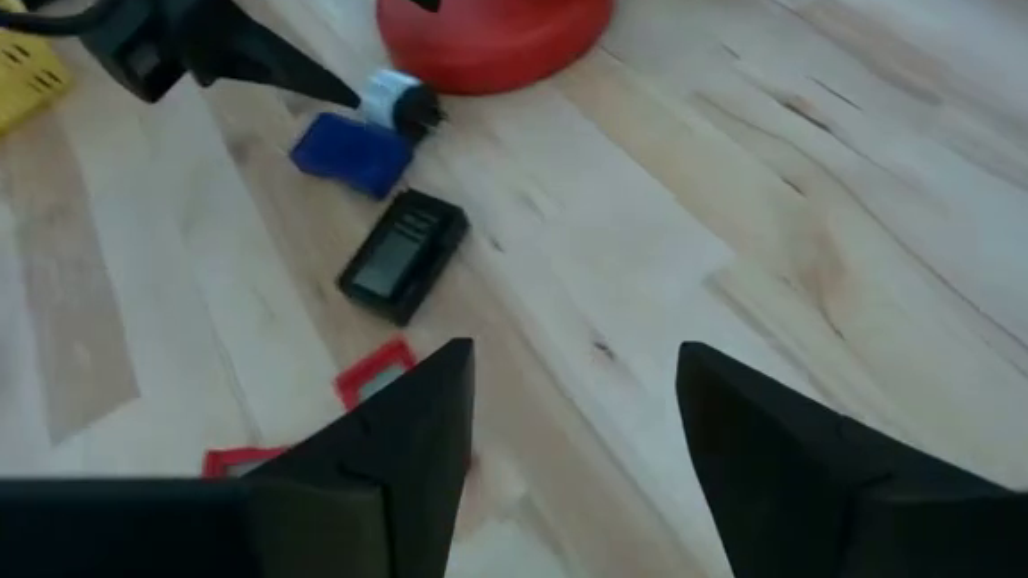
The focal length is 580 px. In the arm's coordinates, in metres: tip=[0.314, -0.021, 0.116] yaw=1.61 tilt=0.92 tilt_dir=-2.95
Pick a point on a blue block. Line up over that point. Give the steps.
Blue block: pixel (350, 152)
Spot straight below the gripper: (619, 490)
Gap right in the picture ≈ -0.127 m
Gap up in the picture ≈ 0.170 m
Picture right, in the arm's axes = (cos(yaw), sin(yaw)) = (cos(1.61), sin(1.61)) = (-0.039, 0.999)
Picture up, in the arm's axes = (-sin(yaw), cos(yaw)) = (-0.999, -0.039)
Move = gap right · picture right + gap up · picture up = -0.127 · (-0.039, 0.999) + 0.170 · (-0.999, -0.039) = (-0.165, -0.134) m
Target = tip + move = (0.314, -0.021) + (-0.165, -0.134) = (0.149, -0.155) m
Length of the move = √((-0.165)² + (-0.134)²) = 0.213 m
Lined up to begin with (within 0.02 m)? 0.213 ≥ 0.02, so no
